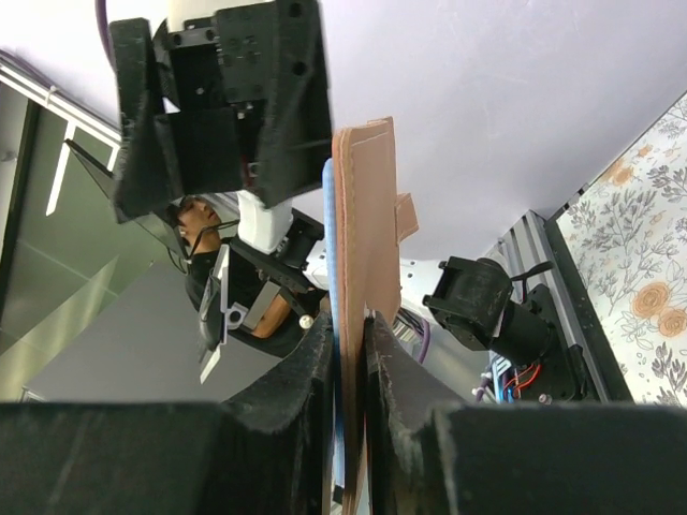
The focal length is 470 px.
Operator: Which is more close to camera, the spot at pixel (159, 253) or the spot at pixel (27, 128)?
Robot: spot at pixel (27, 128)
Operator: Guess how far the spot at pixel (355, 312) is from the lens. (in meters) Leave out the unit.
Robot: 0.12
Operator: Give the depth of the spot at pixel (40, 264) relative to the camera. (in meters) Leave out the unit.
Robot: 3.26
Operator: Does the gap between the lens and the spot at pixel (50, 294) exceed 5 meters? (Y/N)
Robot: N
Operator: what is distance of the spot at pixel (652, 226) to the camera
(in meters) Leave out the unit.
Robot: 0.49
